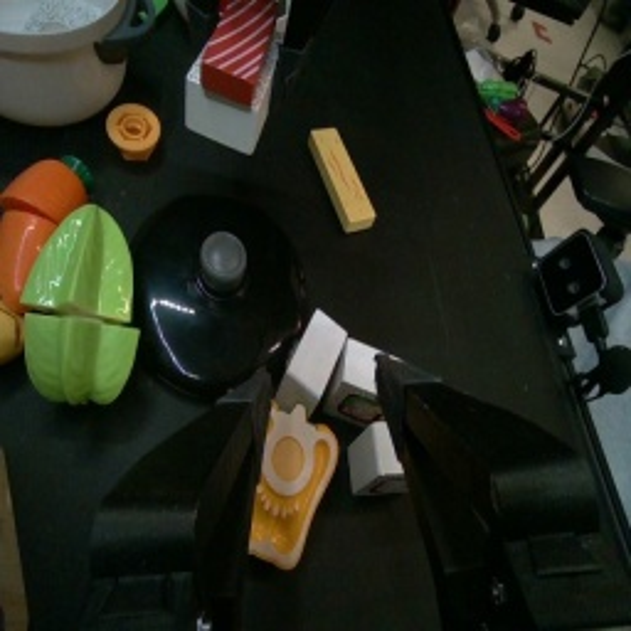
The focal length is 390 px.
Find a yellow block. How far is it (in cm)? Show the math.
Pixel: (343, 178)
Edges: (326, 185), (356, 172)
Size in pixels = √((356 − 326)² + (185 − 172)²) = 33 px
Real size ≈ 2.8 cm
Depth = focal length × real size ÷ size in pixels = 390 × 2.8 ÷ 33 = 33.1 cm
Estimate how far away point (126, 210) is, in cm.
26.0
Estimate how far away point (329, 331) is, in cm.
23.5
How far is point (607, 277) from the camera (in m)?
0.304
